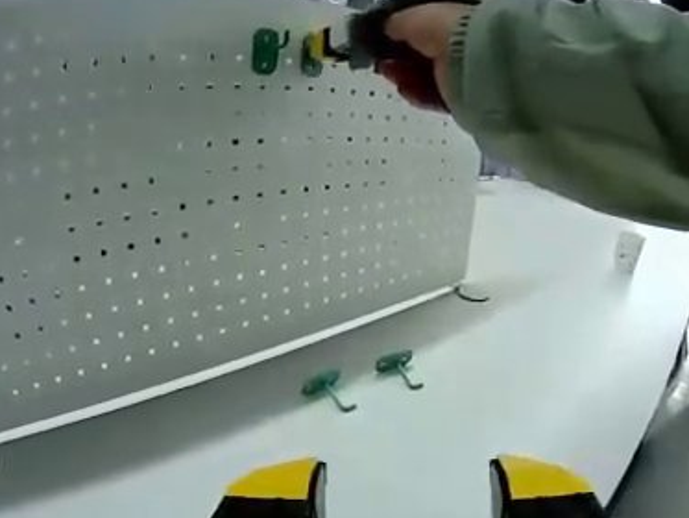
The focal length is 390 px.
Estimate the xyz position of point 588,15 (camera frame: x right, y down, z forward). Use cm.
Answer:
(11.1, -12.1, 13.4)

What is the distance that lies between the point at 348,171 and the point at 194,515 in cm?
35.3

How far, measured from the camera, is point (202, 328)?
1.192 feet

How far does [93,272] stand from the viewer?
0.930 ft

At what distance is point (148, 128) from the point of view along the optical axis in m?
0.28

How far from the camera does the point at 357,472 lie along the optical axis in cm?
27.2

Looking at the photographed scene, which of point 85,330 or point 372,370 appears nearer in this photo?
point 85,330

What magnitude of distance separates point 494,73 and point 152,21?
0.870ft

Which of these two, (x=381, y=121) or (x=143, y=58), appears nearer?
(x=143, y=58)

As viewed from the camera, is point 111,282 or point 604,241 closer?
point 111,282

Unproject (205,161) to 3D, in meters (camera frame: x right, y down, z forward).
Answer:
(-0.122, -0.084, 0.320)

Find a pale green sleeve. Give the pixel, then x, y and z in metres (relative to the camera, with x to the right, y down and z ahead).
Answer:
[675,104], at (0.137, -0.070, 0.113)

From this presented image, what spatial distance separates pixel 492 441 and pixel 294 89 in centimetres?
36.7

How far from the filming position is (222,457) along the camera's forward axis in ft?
0.92

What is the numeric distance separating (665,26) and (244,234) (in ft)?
1.17

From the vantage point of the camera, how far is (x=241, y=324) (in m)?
0.39

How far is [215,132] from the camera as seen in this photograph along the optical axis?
316 millimetres

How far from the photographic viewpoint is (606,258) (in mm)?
783

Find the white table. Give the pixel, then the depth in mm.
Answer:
[545, 363], 405 mm

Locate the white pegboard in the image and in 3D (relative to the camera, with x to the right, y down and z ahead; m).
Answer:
(157, 215), at (-0.161, -0.038, 0.308)

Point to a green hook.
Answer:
[265, 50]
